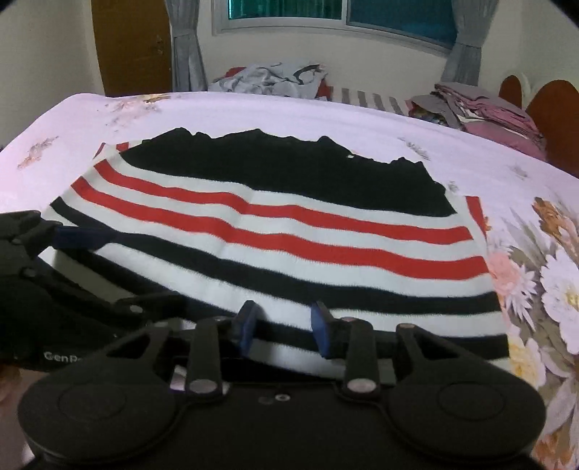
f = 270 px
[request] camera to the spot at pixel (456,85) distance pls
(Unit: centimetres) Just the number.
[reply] 89.6
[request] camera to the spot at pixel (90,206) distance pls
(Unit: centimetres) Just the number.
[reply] 22.9
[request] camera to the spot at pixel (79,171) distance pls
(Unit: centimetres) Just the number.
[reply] 29.2
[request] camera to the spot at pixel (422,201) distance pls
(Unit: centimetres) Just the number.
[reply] 23.7
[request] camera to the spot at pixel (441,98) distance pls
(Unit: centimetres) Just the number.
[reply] 97.1
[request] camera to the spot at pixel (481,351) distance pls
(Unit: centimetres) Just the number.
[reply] 13.4
